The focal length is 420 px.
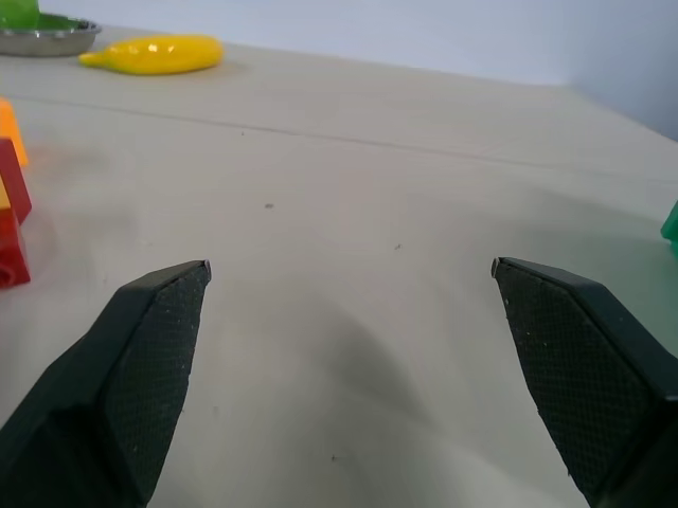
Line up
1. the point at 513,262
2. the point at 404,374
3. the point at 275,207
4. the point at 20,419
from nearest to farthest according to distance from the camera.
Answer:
the point at 20,419 → the point at 513,262 → the point at 404,374 → the point at 275,207

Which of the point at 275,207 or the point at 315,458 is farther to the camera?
the point at 275,207

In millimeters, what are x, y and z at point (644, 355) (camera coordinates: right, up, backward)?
(46, -15, -61)

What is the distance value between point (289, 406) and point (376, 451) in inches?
1.07

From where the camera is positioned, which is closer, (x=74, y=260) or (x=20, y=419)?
(x=20, y=419)

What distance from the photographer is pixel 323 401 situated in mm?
123

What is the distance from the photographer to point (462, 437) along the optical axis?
11.5 cm

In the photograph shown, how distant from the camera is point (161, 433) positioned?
0.07 metres

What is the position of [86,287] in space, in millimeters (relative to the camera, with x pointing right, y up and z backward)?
(-91, -13, -153)

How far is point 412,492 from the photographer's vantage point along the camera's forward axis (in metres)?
0.10

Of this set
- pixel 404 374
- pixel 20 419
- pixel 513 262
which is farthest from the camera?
pixel 404 374

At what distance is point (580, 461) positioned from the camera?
0.07 metres

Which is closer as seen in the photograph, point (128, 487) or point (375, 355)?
point (128, 487)

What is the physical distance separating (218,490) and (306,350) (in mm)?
53

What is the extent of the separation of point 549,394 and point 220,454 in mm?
77

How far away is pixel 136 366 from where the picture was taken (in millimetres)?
65

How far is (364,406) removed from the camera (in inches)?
4.84

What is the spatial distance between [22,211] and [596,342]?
210 millimetres

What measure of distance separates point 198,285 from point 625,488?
88mm

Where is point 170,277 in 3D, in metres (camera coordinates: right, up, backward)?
(-0.033, -0.005, -0.084)

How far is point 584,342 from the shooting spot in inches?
2.71

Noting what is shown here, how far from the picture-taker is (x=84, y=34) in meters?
0.45

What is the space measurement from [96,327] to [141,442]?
0.02 meters
